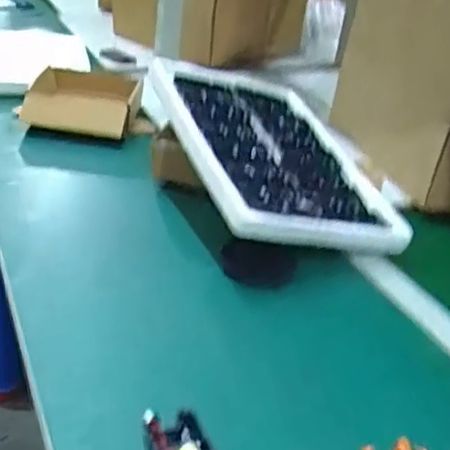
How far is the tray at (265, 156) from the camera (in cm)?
84.8
